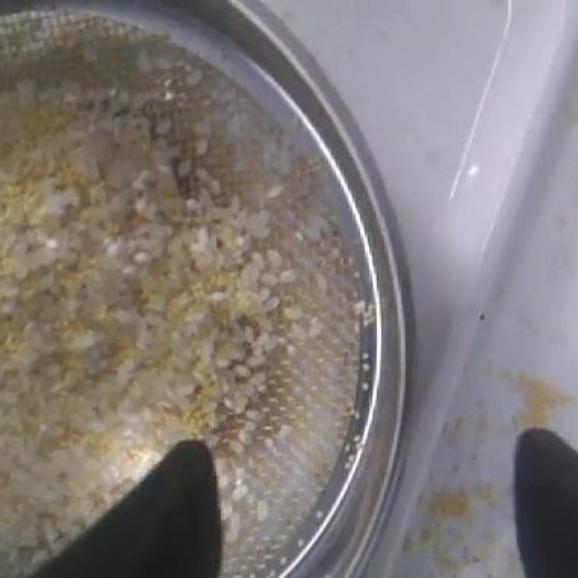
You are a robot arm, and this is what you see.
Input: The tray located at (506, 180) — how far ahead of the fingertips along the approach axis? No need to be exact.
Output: Approx. 5 inches.
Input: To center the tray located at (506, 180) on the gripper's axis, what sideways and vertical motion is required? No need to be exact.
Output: 2 inches to the right and 1 inch up.
